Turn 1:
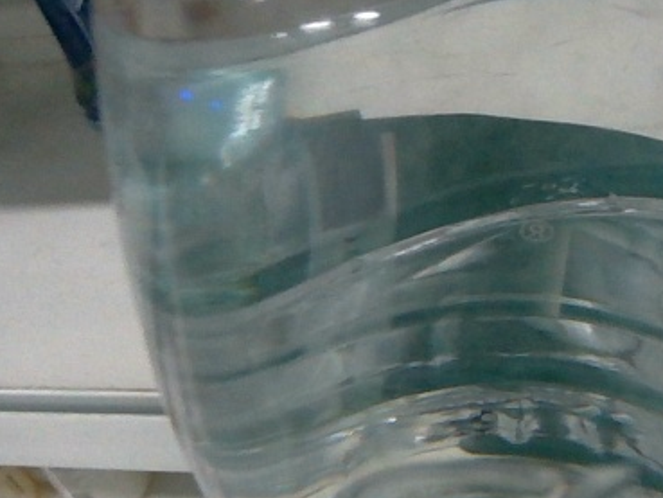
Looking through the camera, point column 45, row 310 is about 38.2 cm away.
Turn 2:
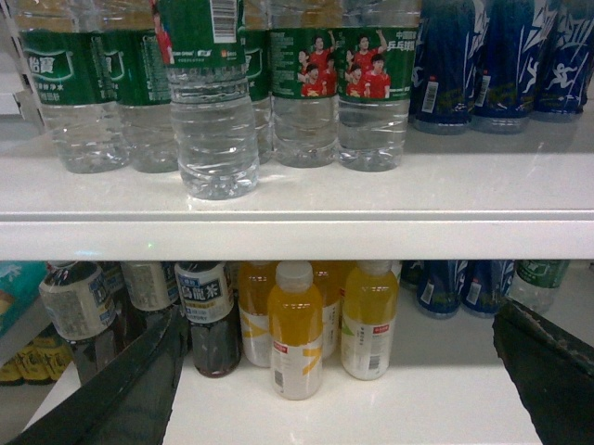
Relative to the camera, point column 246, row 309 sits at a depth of 46.1 cm.
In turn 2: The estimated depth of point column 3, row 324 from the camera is 47.4 cm.
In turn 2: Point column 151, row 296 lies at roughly 45.6 cm from the camera.
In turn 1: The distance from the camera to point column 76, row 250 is 41.9 cm.
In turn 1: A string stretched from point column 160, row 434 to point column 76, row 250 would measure 14.7 cm.
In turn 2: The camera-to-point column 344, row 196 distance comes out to 29.5 cm.
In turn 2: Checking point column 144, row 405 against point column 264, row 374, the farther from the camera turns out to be point column 264, row 374.
